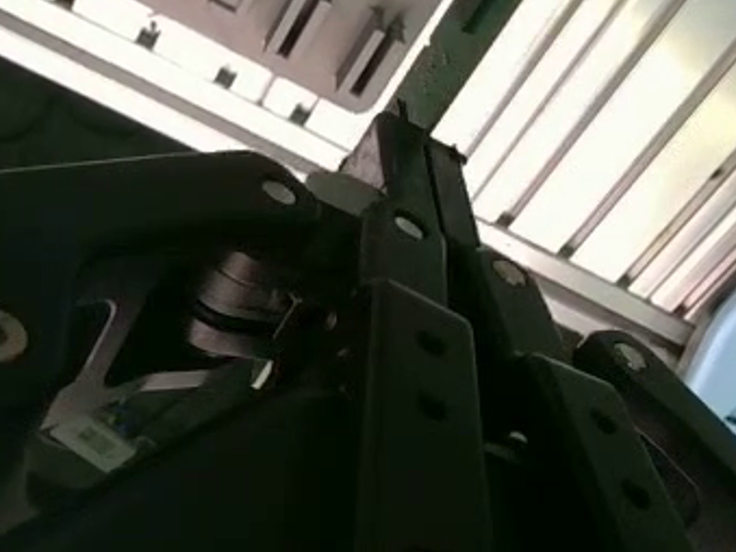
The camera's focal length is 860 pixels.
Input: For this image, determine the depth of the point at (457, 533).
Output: The scene depth at the point at (457, 533) is 74 millimetres.
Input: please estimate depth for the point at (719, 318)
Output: From the lens, the point at (719, 318) is about 452 millimetres away.
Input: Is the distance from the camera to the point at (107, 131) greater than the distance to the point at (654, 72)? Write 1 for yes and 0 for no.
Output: 1
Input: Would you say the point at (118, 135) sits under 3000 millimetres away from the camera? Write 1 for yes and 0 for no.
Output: 1
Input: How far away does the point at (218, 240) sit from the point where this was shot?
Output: The point at (218, 240) sits 106 millimetres from the camera.
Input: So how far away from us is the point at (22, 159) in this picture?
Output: Looking through the camera, the point at (22, 159) is about 1338 millimetres away.
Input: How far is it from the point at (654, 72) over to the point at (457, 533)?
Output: A string stretched from the point at (654, 72) to the point at (457, 533) would measure 368 millimetres.
